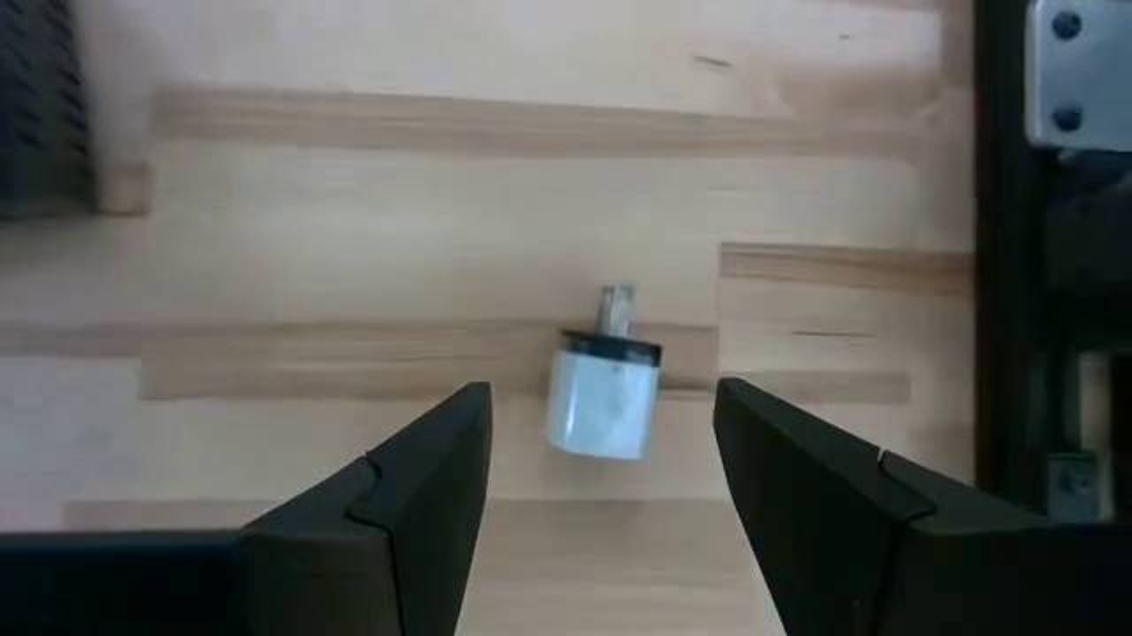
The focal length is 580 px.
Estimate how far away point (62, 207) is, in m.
0.174
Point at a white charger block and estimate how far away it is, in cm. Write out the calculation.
Pixel: (604, 386)
Edge pixels: (596, 456), (608, 349)
Size in pixels = √((608 - 596)² + (456 - 349)²) = 108 px
Real size ≈ 3.0 cm
Distance = focal length × real size / size in pixels = 580 × 3.0 / 108 = 16.1 cm
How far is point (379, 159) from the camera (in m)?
0.185
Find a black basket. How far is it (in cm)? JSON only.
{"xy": [45, 131], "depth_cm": 15.6}
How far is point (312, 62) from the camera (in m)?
0.183
